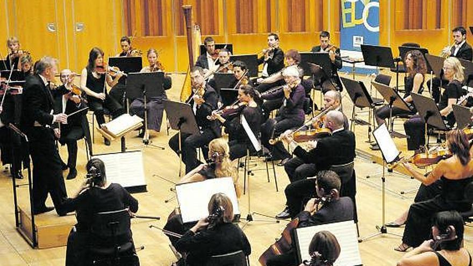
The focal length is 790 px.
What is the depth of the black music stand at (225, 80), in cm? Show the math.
Endpoints: (214, 81), (237, 81)
Physical span ≈ 34.8 cm
Span in pixels = 237 − 214 = 23 px
Distance from the camera = focal length × physical span ÷ span in pixels = 790 × 34.8 ÷ 23 = 1195.3 cm
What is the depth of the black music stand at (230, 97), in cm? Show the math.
Endpoints: (220, 95), (237, 95)
Physical span ≈ 23.5 cm
Span in pixels = 237 − 220 = 17 px
Distance from the camera = focal length × physical span ÷ span in pixels = 790 × 23.5 ÷ 17 = 1092.1 cm
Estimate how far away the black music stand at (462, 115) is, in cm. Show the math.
Endpoints: (461, 105), (461, 129)
Physical span ≈ 27.6 cm
Span in pixels = 129 − 105 = 24 px
Distance from the camera = focal length × physical span ÷ span in pixels = 790 × 27.6 ÷ 24 = 908.5 cm
